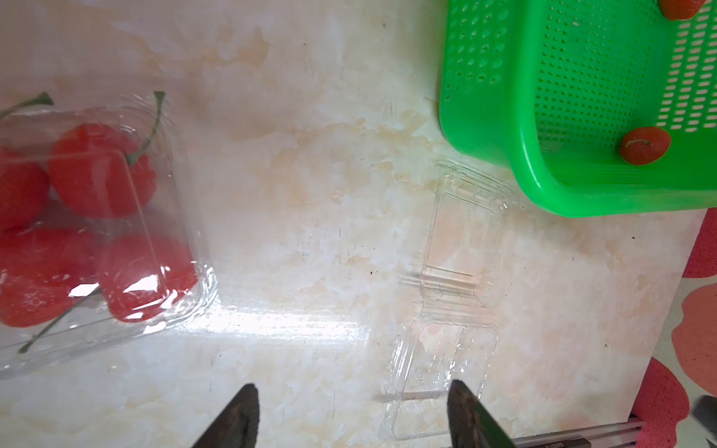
Operator: Is pixel (406, 147) more in the foreground than pixel (127, 12)?
Robot: Nope.
Operator: For this image, determine the depth of pixel (83, 413). Give it in millimeters.
Robot: 160 mm.
Operator: How far apart, point to point, are pixel (127, 12) and pixel (291, 444), in millimeters?
Robot: 280 mm.
